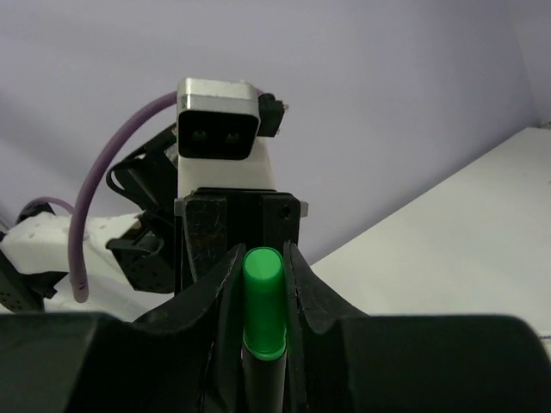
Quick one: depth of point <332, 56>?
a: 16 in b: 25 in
b: 25 in

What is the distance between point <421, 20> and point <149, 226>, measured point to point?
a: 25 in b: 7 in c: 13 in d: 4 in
a: 25 in

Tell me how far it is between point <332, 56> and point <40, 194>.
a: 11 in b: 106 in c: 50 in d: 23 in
d: 23 in

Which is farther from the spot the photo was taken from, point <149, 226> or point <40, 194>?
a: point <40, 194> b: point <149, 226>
a: point <40, 194>

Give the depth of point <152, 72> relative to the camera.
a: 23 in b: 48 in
a: 23 in

